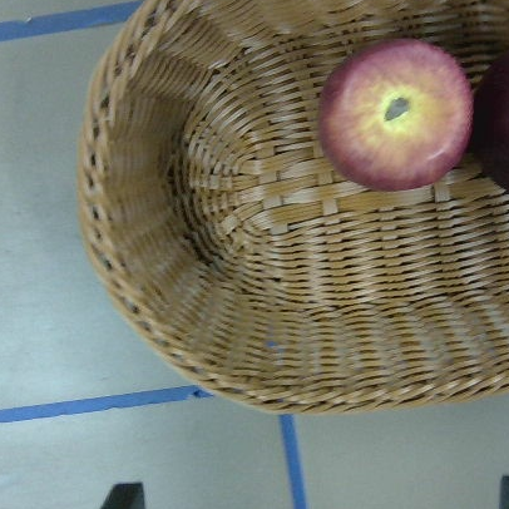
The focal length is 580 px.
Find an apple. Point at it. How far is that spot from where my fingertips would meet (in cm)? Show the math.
Where the fingertips would meet: pixel (320, 496), depth: about 16.0 cm
Apple: pixel (396, 100), depth: about 26.7 cm
Forward = object depth - fingertip depth = 26.7 - 16.0 = 10.7 cm
Right of the fingertips: about 4.3 cm
Down from the fingertips: about -14.2 cm
Distance = sqrt(forward^2 + right^2 + down^2) = sqrt(10.7^2 + 4.3^2 + (-14.2)^2) = 18.3 cm
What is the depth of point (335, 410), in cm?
32.0
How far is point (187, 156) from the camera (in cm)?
33.8
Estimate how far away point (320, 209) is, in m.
0.345
